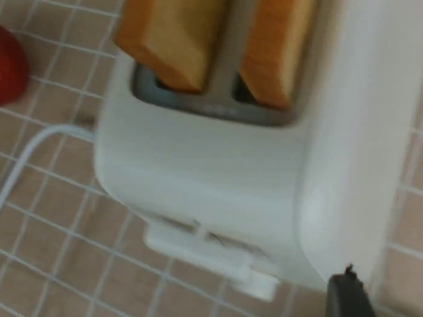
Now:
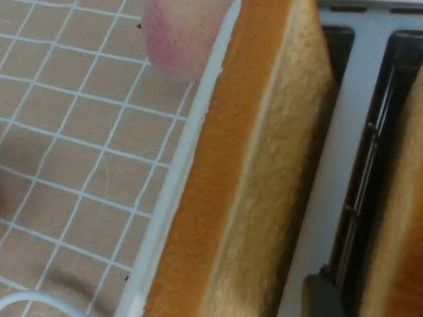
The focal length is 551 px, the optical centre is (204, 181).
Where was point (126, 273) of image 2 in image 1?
hidden
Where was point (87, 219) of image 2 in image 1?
[103, 71]
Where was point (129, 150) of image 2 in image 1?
hidden
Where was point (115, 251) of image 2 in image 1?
hidden
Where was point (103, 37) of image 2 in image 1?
out of view
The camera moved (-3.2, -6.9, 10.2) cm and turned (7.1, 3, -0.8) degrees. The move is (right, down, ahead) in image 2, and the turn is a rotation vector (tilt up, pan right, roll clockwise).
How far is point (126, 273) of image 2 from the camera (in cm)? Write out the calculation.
Match in image 1: hidden, so can't triangulate
Depth by eye ≈ 38.7 cm
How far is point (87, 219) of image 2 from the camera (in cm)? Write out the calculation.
Match in image 1: (103, 71)
Lens distortion: small
Without the rotation = (103, 71) rotated by (-7.1, -3, 0.8) degrees = (76, 138)
Shift in y = 138 - 219 = -81 px
Pixels from centre = 138 - 181 = -43 px
Depth = (focal length * move down - pixels from centre * move ahead) / shift = (551 * (-6.9) - (-43) * 10.2) / (-81) = (-3801.9 - (-438.6)) / (-81) = -3363.3 / (-81) = 41.5 cm
